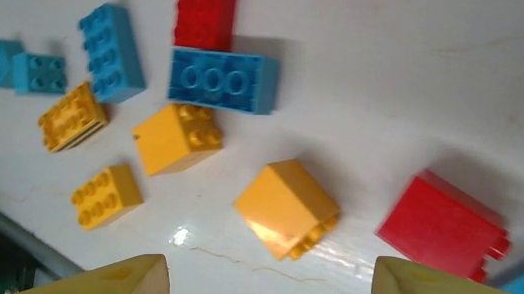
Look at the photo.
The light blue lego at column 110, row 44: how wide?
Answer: 1.3 inches.
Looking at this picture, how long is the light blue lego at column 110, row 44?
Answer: 2.6 inches.
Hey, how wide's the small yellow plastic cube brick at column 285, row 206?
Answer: 1.7 inches.
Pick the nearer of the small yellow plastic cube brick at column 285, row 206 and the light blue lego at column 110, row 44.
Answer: The small yellow plastic cube brick.
